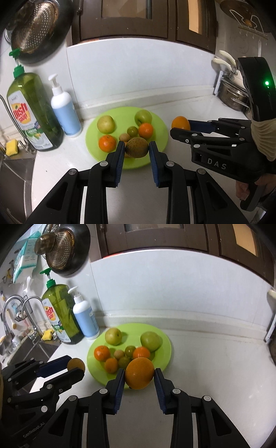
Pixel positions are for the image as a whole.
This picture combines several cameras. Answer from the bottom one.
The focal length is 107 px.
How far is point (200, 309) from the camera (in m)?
0.276
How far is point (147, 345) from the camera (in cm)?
24.5
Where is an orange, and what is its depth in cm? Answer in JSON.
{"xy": [139, 373], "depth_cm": 10.6}
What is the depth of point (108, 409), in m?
0.064
